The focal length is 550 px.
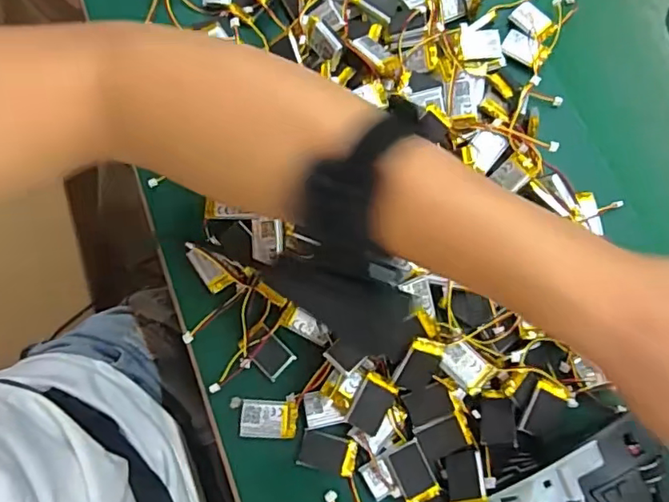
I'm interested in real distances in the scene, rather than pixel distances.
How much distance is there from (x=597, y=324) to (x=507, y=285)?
0.104 ft

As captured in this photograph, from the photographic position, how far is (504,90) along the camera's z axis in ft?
1.172

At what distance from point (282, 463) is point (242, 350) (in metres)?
0.068

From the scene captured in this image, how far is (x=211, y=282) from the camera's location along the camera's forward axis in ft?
1.128

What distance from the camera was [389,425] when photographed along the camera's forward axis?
0.320 meters

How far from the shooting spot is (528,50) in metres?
0.384

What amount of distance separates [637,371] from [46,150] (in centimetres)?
23.2

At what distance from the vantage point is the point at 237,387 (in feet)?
1.105

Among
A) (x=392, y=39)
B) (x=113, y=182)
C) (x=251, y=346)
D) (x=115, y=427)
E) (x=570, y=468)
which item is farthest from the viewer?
(x=113, y=182)

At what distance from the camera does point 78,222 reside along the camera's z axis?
1.186 metres

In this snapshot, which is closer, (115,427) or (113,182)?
(115,427)

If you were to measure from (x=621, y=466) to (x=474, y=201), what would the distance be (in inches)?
7.42

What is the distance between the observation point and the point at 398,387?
0.316m

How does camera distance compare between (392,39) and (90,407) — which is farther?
(90,407)

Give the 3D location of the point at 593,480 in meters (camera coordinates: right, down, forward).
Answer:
(0.134, 0.119, 0.283)

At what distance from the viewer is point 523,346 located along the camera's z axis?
0.326 meters

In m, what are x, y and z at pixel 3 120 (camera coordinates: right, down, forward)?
(-0.124, -0.049, 0.212)

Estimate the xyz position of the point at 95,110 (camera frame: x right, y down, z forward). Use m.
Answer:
(-0.097, -0.057, 0.227)

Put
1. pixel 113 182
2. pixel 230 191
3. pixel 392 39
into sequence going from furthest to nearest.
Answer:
pixel 113 182, pixel 392 39, pixel 230 191

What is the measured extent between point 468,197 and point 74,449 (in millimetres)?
326

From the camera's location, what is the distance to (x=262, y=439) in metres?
0.325

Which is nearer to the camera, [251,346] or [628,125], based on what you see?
[251,346]

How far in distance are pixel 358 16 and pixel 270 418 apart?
27.4cm
